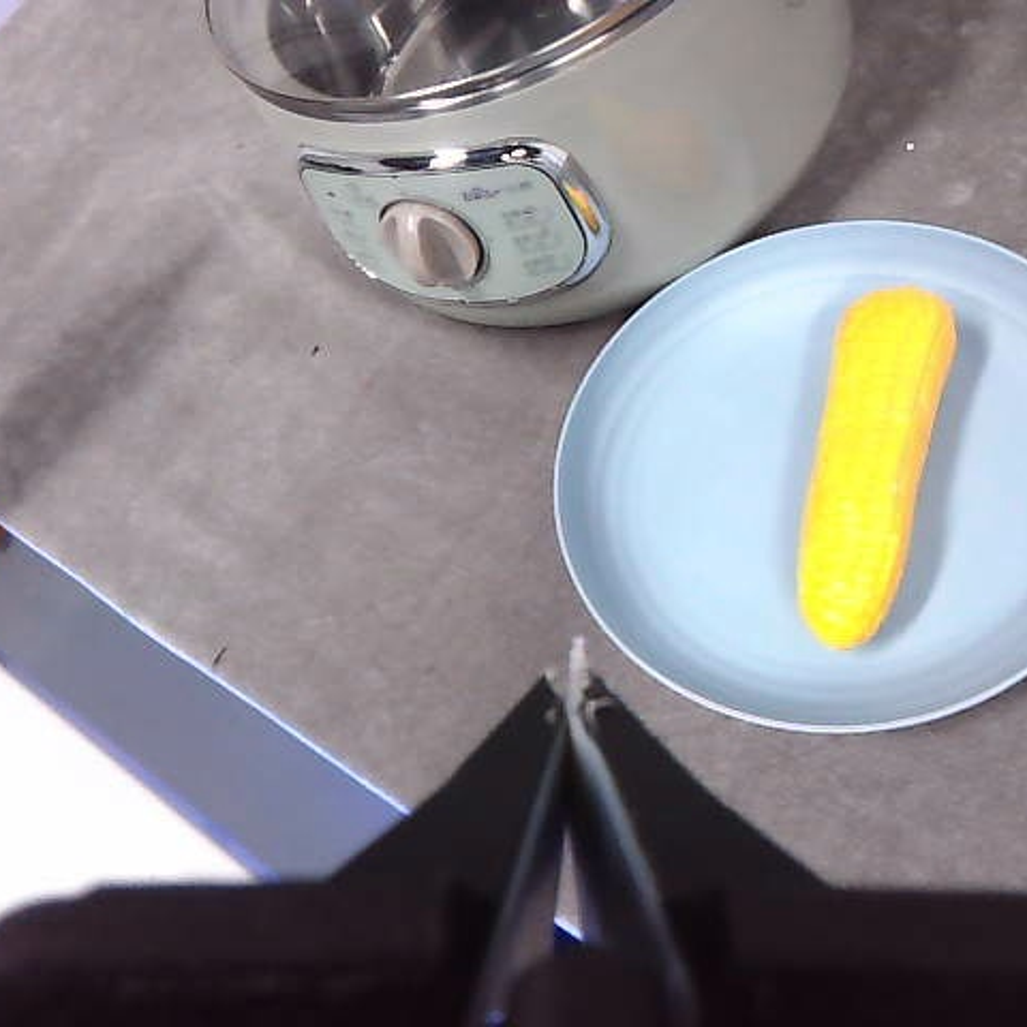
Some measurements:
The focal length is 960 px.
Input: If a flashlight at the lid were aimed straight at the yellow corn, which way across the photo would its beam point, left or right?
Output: right
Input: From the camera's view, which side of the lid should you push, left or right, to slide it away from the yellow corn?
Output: right
